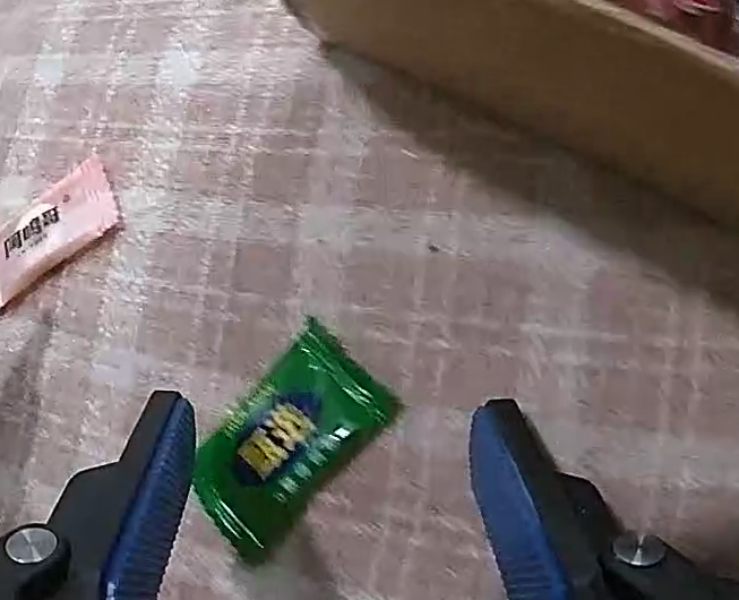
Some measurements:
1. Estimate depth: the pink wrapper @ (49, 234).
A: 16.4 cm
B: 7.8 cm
A
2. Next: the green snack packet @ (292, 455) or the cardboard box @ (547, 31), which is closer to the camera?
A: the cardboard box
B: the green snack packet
A
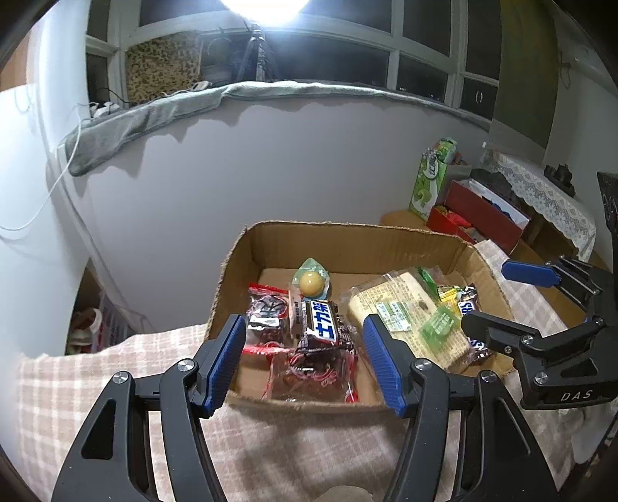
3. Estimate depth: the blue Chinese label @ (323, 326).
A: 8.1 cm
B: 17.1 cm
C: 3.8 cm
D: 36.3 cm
B
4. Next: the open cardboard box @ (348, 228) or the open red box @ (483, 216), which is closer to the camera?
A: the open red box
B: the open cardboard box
B
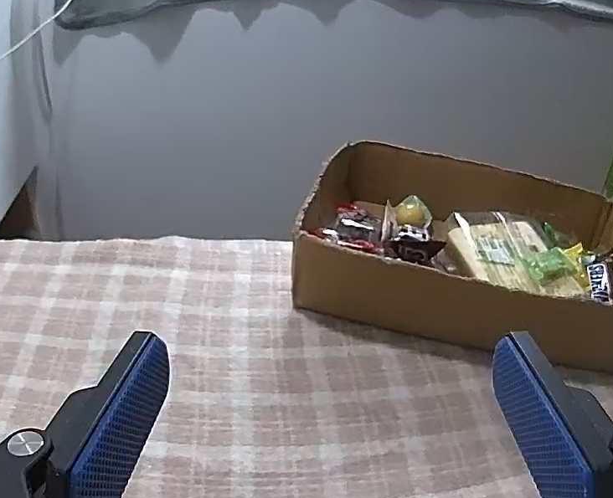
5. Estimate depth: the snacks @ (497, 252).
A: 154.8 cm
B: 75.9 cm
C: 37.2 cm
C
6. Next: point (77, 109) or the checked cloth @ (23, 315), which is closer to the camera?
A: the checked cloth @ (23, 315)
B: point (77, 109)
A
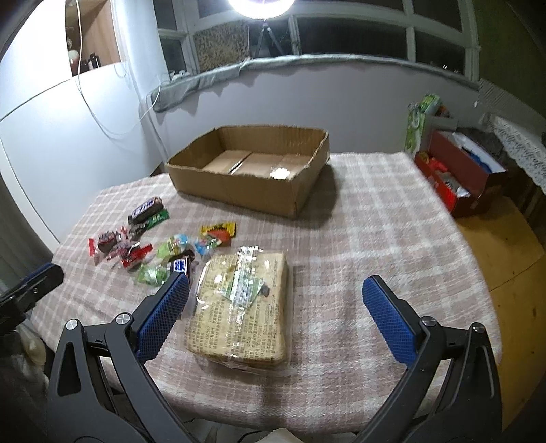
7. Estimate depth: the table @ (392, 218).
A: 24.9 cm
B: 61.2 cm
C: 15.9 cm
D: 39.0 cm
A
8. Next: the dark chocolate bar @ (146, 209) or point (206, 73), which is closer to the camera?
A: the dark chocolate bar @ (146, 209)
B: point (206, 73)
A
